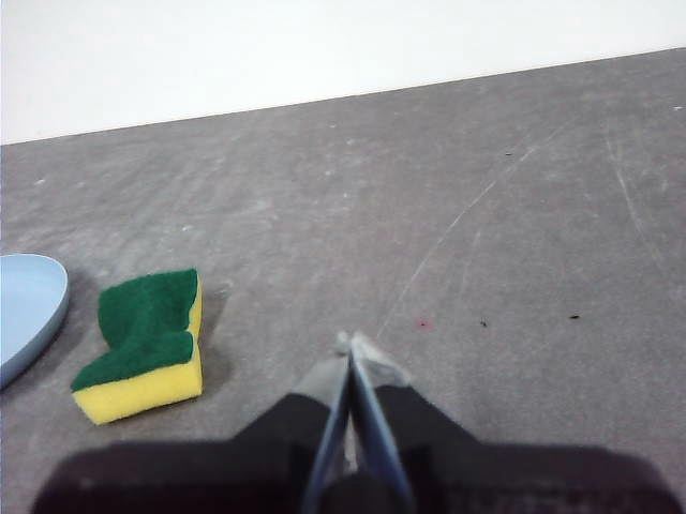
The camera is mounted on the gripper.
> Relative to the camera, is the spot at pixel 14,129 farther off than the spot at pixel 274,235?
yep
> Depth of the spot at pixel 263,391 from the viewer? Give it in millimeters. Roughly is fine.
The photo places the spot at pixel 263,391 at a depth of 283 millimetres.
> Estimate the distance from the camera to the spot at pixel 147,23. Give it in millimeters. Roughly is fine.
The estimated depth of the spot at pixel 147,23 from the camera is 708 millimetres.
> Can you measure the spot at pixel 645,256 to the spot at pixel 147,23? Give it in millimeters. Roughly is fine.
The segment joining the spot at pixel 645,256 and the spot at pixel 147,23 has a length of 712 millimetres.
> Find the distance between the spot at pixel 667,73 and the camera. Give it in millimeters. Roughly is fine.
The spot at pixel 667,73 appears at a camera distance of 594 millimetres.
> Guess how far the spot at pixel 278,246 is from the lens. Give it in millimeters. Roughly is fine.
Relative to the camera, the spot at pixel 278,246 sits at a depth of 413 millimetres.
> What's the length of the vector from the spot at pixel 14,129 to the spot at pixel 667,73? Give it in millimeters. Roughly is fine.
Taking depth into account, the spot at pixel 14,129 and the spot at pixel 667,73 are 983 millimetres apart.
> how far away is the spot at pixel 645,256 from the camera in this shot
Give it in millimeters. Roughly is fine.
The spot at pixel 645,256 has a depth from the camera of 323 millimetres.
